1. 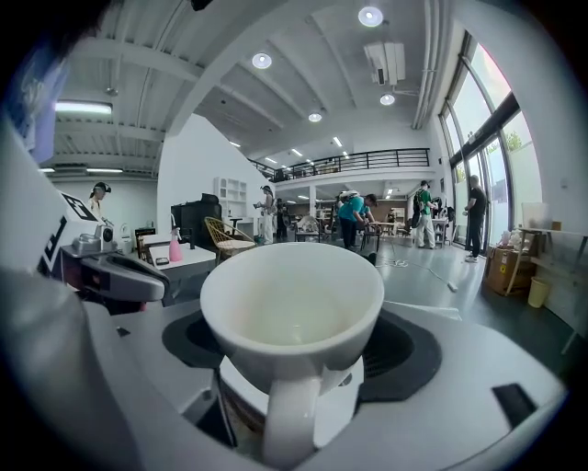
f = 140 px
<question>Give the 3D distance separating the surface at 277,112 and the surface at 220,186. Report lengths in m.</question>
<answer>5.0 metres</answer>
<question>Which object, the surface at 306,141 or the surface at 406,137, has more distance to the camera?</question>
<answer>The surface at 306,141</answer>
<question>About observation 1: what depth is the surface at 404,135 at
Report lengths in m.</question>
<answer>4.1 metres</answer>
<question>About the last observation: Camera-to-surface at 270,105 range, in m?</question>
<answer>5.0 metres</answer>
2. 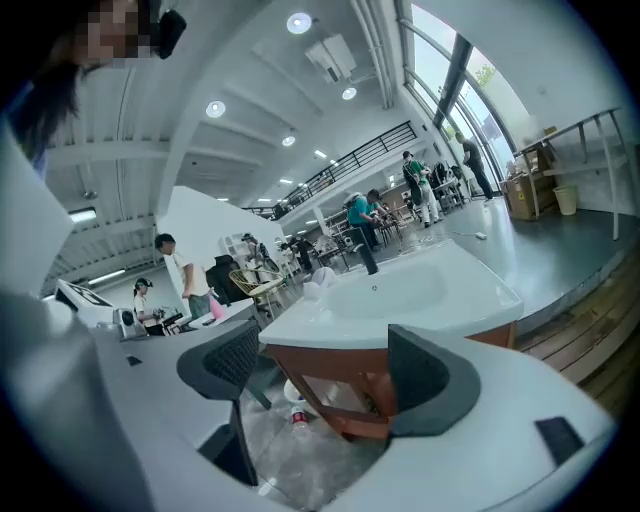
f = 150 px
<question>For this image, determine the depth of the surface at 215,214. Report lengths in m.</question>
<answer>3.7 metres</answer>
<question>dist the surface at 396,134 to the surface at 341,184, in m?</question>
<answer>3.0 metres</answer>
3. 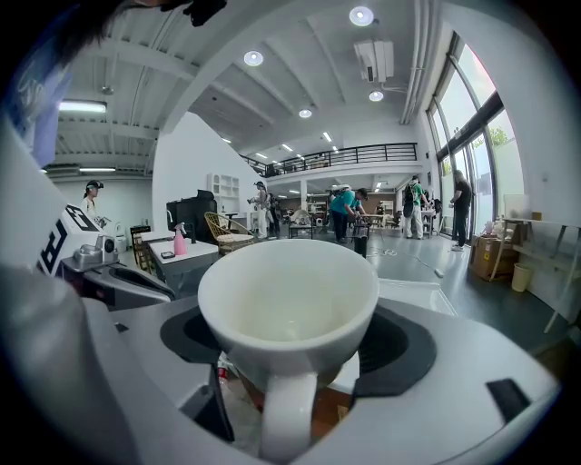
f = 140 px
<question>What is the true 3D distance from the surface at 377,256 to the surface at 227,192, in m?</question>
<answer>4.2 metres</answer>
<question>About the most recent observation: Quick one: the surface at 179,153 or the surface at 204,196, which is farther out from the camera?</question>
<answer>The surface at 179,153</answer>
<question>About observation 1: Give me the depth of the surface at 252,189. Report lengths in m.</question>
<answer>4.7 metres</answer>
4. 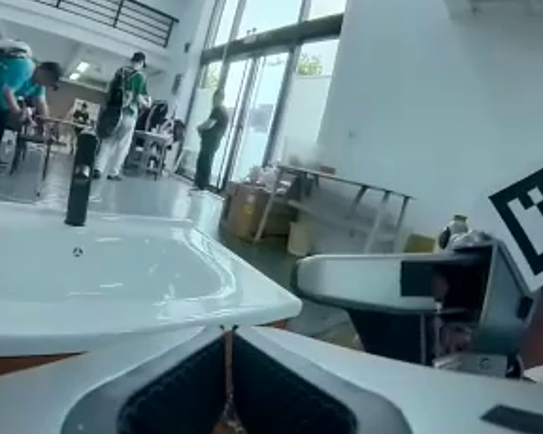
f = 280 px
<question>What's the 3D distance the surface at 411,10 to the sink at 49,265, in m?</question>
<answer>3.2 metres</answer>
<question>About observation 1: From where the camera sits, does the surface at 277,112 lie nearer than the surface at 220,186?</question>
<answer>No</answer>
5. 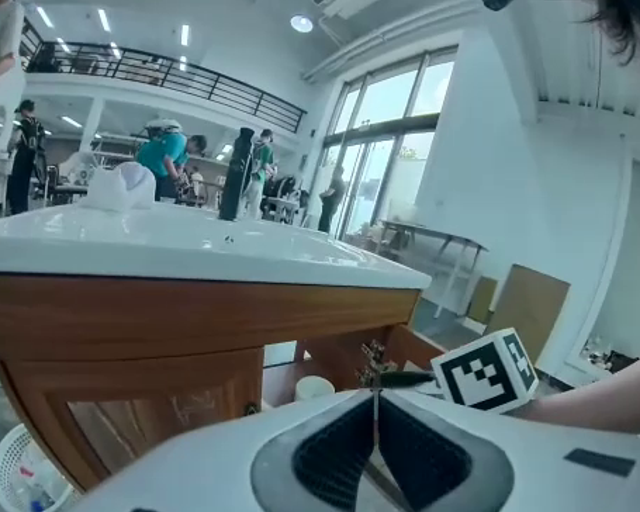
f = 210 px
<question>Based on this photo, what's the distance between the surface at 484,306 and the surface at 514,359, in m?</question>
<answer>2.3 metres</answer>
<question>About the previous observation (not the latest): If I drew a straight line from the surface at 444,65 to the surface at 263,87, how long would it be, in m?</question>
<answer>2.5 metres</answer>
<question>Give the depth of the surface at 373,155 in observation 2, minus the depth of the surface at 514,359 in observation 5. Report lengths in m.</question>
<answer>5.1 metres</answer>
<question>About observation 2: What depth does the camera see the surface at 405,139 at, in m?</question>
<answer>4.5 metres</answer>
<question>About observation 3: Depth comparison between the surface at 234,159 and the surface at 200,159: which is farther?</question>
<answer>The surface at 234,159</answer>
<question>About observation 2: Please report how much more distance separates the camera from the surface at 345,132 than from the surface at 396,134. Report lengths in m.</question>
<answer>0.8 metres</answer>
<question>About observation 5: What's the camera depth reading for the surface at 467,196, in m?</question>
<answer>2.1 metres</answer>
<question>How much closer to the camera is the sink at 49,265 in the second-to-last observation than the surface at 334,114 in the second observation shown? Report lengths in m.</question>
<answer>4.8 metres</answer>
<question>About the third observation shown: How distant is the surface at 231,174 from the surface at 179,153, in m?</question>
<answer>1.8 metres</answer>
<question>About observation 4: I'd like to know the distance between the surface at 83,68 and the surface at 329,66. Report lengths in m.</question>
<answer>6.2 metres</answer>
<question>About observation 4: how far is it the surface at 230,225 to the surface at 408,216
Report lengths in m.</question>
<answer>1.6 metres</answer>
